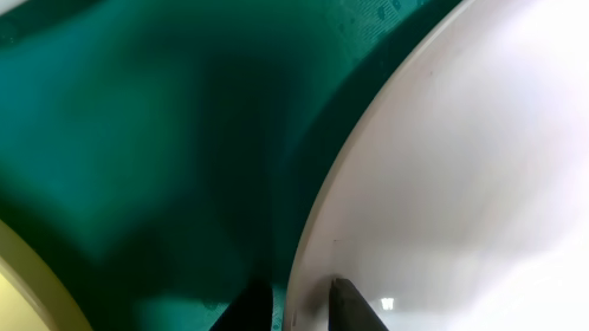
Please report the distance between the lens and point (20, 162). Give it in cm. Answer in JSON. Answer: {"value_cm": 9.1}
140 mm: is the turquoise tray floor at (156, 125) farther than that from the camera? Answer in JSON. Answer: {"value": false}
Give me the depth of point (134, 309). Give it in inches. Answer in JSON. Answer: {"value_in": 4.0}
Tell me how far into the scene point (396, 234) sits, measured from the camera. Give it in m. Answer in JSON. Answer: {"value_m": 0.097}
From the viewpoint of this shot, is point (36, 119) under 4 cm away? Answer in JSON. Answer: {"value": false}
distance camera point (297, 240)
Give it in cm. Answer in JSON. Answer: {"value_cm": 9.7}
